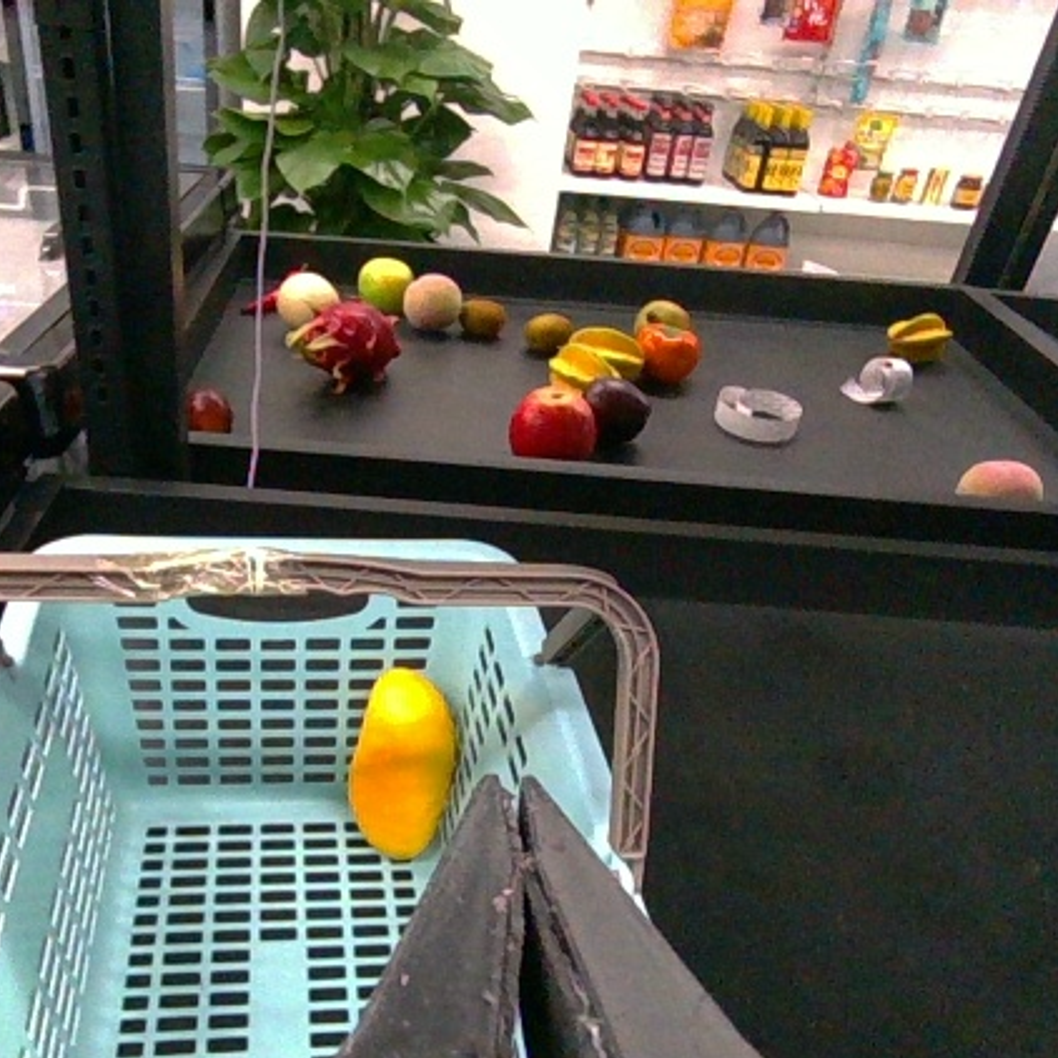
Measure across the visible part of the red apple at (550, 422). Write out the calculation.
Physical size ≈ 9.4 cm
Endpoints: (512, 420), (595, 425)
Size in the image = √((595 - 512)² + (425 - 420)²) = 83 px
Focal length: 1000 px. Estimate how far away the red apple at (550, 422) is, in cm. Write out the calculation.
Depth = focal length · physical size / size in the image = 1000 · 9.4 / 83 = 113.3 cm
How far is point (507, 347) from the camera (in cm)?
149.1
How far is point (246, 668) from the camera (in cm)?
64.3
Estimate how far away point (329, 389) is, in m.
1.297
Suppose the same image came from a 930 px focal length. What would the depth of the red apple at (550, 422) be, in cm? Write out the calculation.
Depth = focal length · physical size / size in the image = 930 · 9.4 / 83 = 105.3 cm
